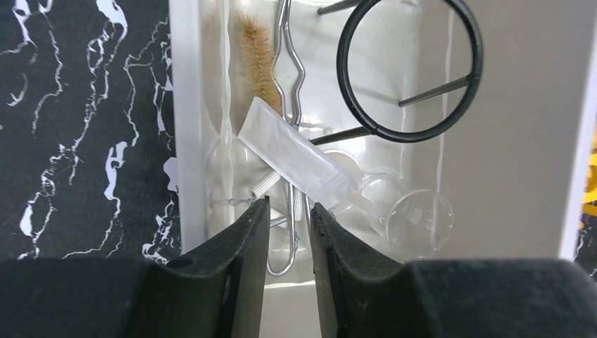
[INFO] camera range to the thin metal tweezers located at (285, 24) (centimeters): 25.7
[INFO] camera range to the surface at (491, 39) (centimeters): 21.2
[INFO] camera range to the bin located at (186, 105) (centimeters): 12.3
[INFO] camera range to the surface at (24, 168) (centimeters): 24.6
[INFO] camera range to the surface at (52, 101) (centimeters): 24.2
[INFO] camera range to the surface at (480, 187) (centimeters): 22.4
